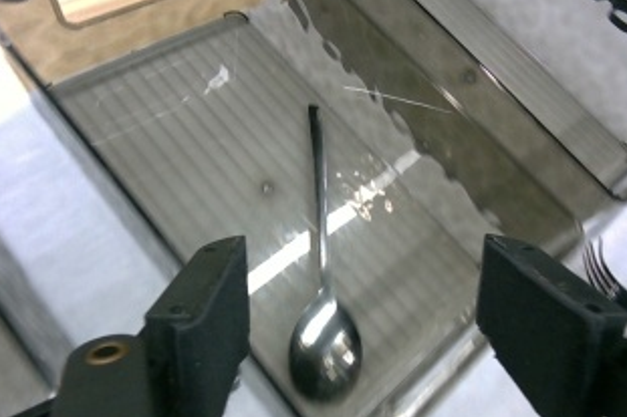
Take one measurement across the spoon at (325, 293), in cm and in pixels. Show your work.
True span ≈ 13.9 cm
Opposite edges: (325, 162), (325, 399)
Span in the image = 399 − 162 = 237 px
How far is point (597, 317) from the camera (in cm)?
6.6
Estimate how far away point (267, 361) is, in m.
0.22
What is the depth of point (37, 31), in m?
0.23
